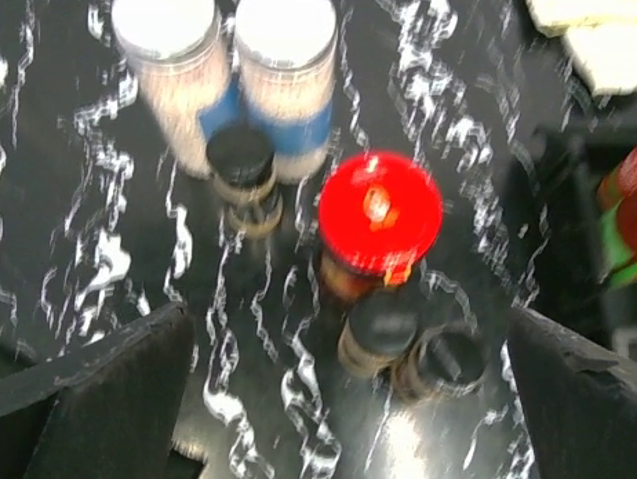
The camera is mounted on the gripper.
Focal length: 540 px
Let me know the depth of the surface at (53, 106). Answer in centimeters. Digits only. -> 45.5
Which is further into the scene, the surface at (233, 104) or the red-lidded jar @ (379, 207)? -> surface at (233, 104)
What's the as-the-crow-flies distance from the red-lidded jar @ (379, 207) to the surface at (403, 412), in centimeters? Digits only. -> 17.3
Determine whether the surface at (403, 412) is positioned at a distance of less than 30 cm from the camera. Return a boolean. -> false
